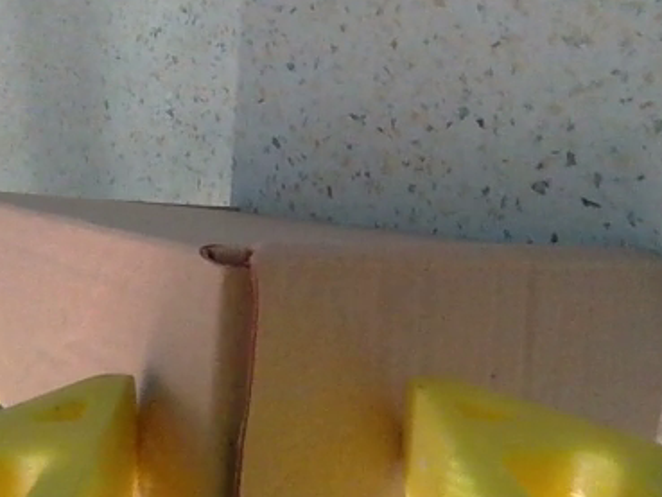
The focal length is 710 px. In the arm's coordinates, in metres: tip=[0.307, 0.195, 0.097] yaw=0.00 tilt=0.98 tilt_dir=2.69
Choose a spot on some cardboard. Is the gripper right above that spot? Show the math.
Cardboard: pixel (271, 340)
Spot straight below the gripper: (271, 409)
Gap right in the picture ≈ 0.009 m
Gap up in the picture ≈ 0.014 m
Picture right, in the arm's axes = (cos(yaw), sin(yaw)) = (cos(0.00), sin(0.00)) = (1.000, 0.000)
Picture up, in the arm's axes = (-sin(yaw), cos(yaw)) = (0.000, 1.000)
Move = gap right * picture right + gap up * picture up = 0.009 * (1.000, 0.000) + 0.014 * (0.000, 1.000) = (0.009, 0.014) m
New position = tip + move = (0.307, 0.195) + (0.009, 0.014) = (0.316, 0.209) m
Length of the move = sqrt(0.009^2 + 0.014^2) = 0.017 m
Lined up (within 0.02 m)? 0.017 < 0.02, so yes
